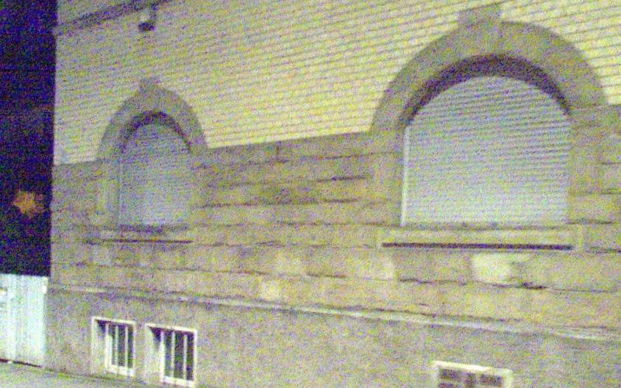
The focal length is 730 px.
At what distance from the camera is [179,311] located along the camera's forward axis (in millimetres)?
8922

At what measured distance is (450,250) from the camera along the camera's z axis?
6792 mm

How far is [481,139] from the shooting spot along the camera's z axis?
6.97 metres

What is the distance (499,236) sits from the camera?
255 inches

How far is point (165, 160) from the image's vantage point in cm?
974

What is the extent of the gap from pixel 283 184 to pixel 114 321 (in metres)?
3.40

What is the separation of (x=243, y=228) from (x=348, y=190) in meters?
1.52

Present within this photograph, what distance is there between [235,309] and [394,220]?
7.38 ft

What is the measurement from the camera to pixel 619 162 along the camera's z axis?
5926 millimetres

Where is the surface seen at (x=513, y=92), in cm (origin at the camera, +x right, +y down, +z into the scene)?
(183, -88, 690)

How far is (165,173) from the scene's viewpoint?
9730 millimetres

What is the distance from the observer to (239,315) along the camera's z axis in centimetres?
833

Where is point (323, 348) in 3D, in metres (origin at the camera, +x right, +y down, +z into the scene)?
(0.13, 1.56, 7.52)

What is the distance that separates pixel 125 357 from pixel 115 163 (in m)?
2.68

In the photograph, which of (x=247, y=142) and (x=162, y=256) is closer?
(x=247, y=142)

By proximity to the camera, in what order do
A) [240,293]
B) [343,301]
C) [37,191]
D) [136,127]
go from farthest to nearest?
[37,191]
[136,127]
[240,293]
[343,301]

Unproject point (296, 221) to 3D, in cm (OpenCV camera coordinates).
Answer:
(-16, 30, 797)

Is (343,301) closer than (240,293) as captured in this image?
Yes

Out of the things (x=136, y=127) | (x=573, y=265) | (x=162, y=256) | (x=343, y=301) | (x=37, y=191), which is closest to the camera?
(x=573, y=265)

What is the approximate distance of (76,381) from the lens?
9.87 meters

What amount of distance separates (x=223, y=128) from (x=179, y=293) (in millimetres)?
2064

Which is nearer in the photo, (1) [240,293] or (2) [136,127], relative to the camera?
(1) [240,293]

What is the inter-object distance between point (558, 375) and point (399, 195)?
2281mm
